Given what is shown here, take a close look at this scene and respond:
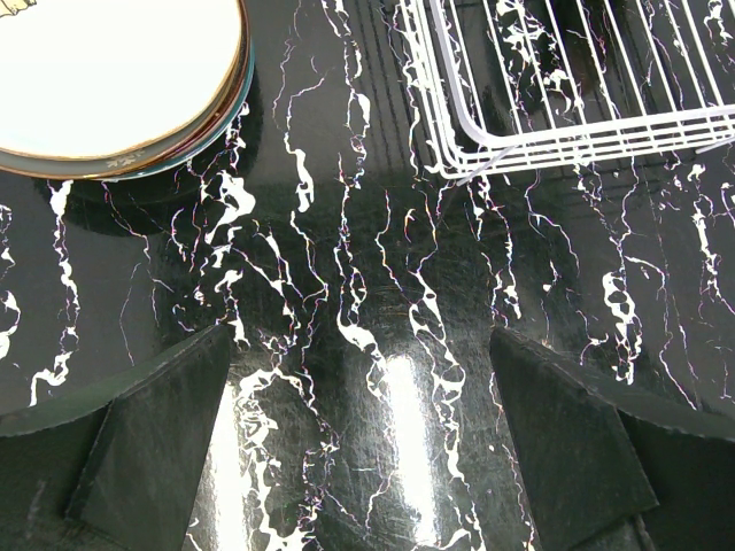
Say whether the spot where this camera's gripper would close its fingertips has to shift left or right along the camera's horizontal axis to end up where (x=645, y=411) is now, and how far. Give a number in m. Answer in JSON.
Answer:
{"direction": "right", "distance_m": 0.051}

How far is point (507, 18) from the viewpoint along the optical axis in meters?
0.407

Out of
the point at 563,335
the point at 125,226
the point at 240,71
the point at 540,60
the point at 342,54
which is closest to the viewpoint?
the point at 240,71

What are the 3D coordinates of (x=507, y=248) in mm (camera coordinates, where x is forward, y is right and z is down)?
(362, 112, -25)

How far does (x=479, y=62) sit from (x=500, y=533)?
382 millimetres

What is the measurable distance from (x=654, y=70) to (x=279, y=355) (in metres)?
0.428

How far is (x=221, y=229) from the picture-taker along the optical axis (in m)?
0.335

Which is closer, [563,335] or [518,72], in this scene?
[563,335]

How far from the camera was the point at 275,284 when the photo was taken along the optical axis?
13.08 inches

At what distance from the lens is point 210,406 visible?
5.10 inches

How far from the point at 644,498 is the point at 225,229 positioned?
0.314 metres

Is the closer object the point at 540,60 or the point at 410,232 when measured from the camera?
the point at 410,232

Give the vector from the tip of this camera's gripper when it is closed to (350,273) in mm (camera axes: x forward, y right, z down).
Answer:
(192, -12, -24)

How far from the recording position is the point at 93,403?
0.082m

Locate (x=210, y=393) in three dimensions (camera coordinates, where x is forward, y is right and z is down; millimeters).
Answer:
(129, -46, 33)

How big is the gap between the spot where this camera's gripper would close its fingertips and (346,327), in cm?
18.5

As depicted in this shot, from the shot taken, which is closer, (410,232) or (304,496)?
(304,496)

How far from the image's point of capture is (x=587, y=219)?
1.237ft

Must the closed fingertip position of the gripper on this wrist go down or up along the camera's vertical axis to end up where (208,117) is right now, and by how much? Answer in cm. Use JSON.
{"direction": "up", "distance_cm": 12.5}

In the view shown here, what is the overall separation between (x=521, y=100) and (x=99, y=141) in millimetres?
331

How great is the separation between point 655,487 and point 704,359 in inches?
15.01

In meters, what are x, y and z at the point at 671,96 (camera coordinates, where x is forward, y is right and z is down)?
(0.414, 0.282, -0.171)

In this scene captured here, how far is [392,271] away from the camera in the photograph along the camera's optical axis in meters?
0.346

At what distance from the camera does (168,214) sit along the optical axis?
33.2 cm

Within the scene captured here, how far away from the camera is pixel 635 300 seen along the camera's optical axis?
1.208ft

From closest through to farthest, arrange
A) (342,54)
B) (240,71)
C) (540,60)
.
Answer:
(240,71) → (342,54) → (540,60)

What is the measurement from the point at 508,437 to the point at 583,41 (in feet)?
1.191
